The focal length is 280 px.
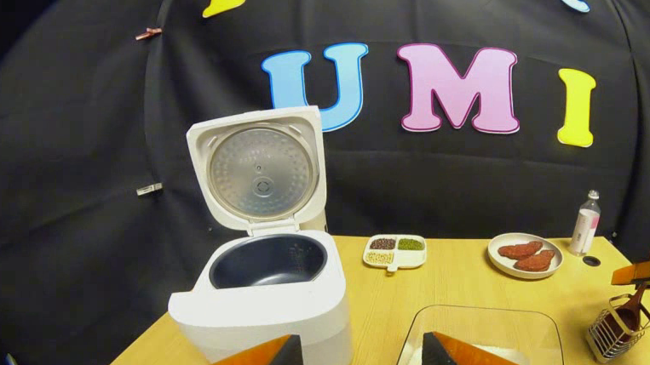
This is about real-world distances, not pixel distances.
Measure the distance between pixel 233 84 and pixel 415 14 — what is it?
624mm

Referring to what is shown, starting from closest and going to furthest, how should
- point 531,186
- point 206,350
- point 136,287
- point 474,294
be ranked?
1. point 206,350
2. point 474,294
3. point 531,186
4. point 136,287

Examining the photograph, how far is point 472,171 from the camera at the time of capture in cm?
69.2

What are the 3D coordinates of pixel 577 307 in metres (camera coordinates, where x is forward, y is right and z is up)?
(0.297, 0.484, -0.257)

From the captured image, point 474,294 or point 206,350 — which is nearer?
point 206,350

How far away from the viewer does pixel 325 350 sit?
263mm

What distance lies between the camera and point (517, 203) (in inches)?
26.12

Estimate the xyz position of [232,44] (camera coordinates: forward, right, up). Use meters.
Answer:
(0.804, -0.331, 0.555)

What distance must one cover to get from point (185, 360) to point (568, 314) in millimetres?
728

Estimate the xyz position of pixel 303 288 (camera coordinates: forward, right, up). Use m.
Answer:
(0.286, -0.027, -0.134)

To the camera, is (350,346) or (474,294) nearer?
(350,346)

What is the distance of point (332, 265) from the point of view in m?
0.390

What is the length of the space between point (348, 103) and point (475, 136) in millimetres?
374

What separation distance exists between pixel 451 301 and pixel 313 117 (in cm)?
46.6

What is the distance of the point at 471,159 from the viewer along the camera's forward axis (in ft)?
2.252

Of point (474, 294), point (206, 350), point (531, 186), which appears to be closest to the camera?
point (206, 350)

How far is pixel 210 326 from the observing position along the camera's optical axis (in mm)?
245

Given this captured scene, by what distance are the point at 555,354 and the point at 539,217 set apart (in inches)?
24.30

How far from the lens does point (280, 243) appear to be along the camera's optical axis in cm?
51.8

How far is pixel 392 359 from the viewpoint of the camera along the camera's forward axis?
32.7 cm

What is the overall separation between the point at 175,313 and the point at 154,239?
30.81 inches

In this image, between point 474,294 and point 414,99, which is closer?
point 474,294

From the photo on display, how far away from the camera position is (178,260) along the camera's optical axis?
0.961 m
